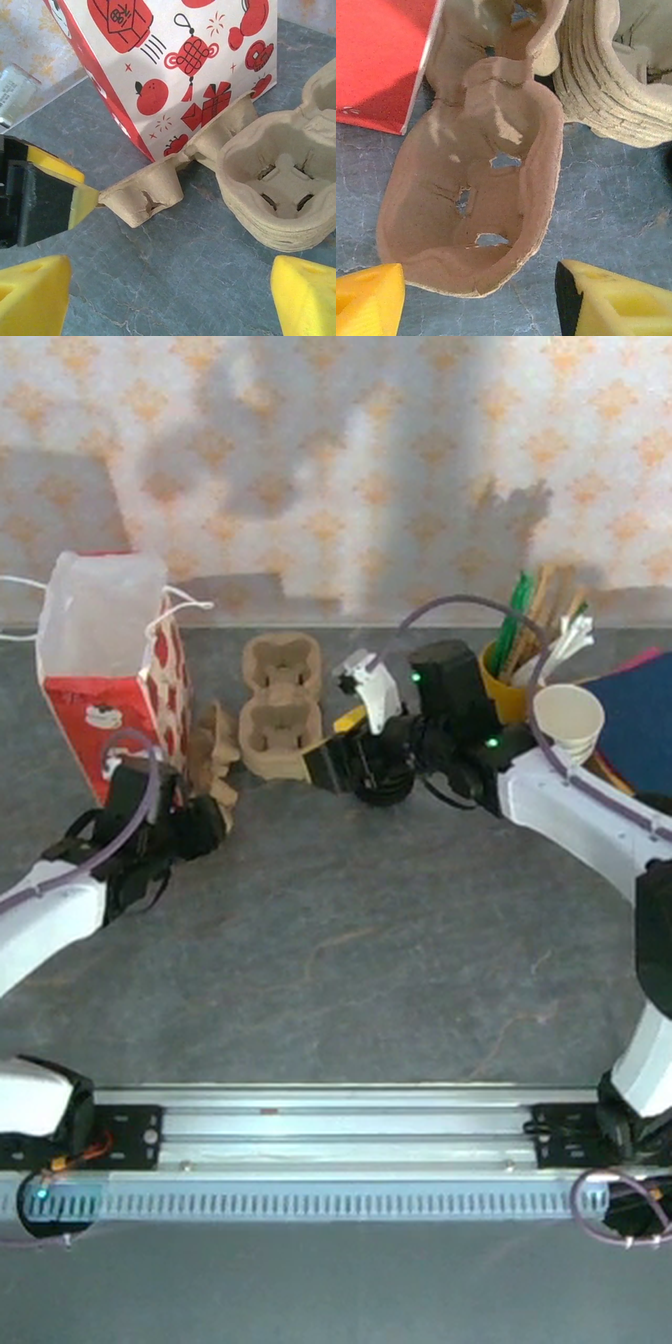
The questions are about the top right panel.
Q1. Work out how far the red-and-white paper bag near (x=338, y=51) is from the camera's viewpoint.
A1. It's about 10.0 centimetres away.

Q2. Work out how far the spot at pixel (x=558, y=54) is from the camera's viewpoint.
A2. It's about 18.3 centimetres away.

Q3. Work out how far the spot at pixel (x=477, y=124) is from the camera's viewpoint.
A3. It's about 15.2 centimetres away.

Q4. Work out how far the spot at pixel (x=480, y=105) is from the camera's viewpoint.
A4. It's about 14.7 centimetres away.

